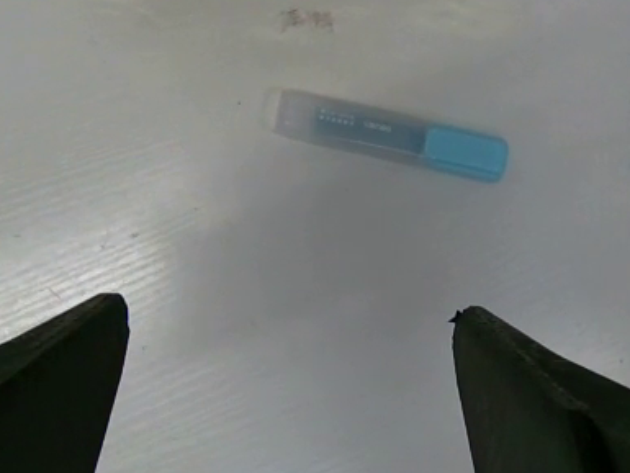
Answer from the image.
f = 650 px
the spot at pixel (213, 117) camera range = 314 mm
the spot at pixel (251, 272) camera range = 318 mm
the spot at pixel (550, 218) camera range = 337 mm
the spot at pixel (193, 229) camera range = 314 mm
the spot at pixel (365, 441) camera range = 328 mm
